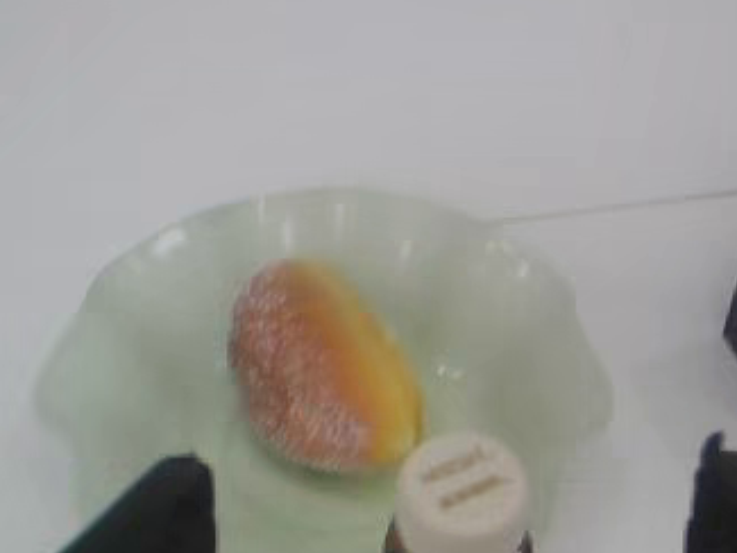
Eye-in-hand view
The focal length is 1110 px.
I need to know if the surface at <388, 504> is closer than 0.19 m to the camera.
No
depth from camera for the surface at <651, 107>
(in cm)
Around 65.9 cm.
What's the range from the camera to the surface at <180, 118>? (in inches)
The depth is 25.5 in.
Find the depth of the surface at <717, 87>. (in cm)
I'd estimate 67.5 cm.
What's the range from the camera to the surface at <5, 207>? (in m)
About 0.592 m from the camera.
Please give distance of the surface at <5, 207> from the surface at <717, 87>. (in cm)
Just about 41.9 cm.
